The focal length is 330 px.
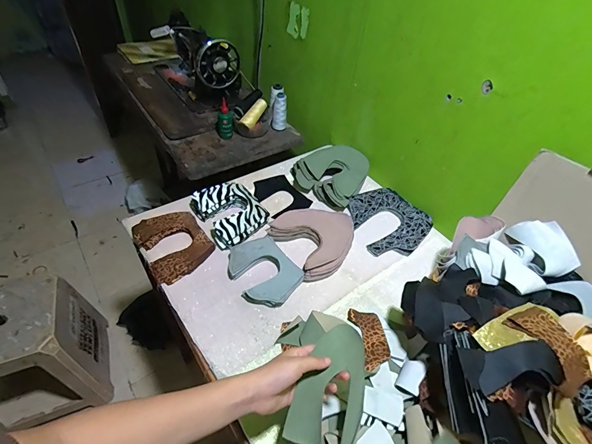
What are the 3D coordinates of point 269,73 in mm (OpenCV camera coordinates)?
(-89, -494, 1112)

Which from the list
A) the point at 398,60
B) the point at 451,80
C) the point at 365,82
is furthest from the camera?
the point at 365,82

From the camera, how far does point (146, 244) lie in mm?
708

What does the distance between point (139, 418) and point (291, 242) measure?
451 millimetres

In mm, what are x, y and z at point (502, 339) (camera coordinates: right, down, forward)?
(289, 164, 466)

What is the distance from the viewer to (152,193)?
167.4 centimetres

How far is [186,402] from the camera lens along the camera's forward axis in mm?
370

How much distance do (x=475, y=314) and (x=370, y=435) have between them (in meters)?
0.24

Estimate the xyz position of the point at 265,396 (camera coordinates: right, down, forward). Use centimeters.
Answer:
(-3.7, 21.0, 40.3)

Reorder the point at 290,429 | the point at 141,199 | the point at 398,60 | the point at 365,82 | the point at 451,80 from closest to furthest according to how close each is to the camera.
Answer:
1. the point at 290,429
2. the point at 451,80
3. the point at 398,60
4. the point at 365,82
5. the point at 141,199

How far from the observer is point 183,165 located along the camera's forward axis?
0.90 m

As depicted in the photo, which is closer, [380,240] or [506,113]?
[506,113]

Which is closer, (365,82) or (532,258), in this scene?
(532,258)

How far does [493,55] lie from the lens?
1.868ft

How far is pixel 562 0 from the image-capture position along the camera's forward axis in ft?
1.55

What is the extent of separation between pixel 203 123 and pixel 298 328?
685 millimetres

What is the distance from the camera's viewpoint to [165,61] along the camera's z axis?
1.23 metres

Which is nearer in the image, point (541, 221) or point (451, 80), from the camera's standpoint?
point (541, 221)

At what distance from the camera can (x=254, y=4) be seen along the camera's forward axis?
1012mm

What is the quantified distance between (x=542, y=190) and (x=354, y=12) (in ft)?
1.79

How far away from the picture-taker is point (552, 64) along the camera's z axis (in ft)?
1.69

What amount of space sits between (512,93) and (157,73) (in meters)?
1.10

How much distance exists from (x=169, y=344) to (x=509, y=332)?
45.70 inches
